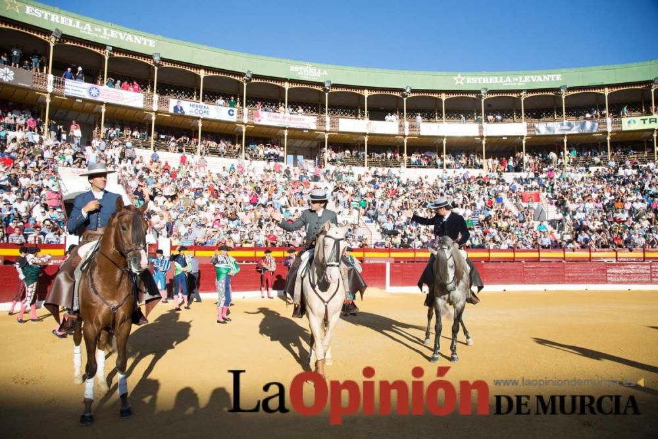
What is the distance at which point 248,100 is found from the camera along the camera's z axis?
3328 centimetres

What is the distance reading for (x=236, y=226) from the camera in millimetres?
19359

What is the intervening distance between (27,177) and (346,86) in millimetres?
22304

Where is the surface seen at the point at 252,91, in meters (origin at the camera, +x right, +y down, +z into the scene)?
(-5.72, -9.58, 32.84)

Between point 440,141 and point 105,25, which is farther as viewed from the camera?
point 440,141

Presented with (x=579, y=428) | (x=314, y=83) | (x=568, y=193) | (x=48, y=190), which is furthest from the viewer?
(x=314, y=83)

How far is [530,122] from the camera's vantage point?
34.0m

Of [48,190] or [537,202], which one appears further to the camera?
[537,202]

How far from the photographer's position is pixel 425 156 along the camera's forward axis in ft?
115

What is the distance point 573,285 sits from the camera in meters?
20.2

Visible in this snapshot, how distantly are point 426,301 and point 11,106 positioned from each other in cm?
2711

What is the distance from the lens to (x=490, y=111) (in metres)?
36.8

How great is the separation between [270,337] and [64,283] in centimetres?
425

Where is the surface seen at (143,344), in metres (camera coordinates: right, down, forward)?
(-3.37, 2.28, 8.01)

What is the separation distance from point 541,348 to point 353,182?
66.8 feet

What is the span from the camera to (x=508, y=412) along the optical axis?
4.78m

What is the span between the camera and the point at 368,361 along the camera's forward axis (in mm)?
6770

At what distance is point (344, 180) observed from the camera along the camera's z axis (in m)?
28.0

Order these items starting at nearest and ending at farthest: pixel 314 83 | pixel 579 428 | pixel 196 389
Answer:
1. pixel 579 428
2. pixel 196 389
3. pixel 314 83

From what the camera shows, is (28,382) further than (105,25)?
No

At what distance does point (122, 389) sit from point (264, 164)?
84.4 ft

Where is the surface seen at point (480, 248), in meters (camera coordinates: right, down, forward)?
(7.32, 1.40, 21.33)

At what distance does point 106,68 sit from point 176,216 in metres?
14.6
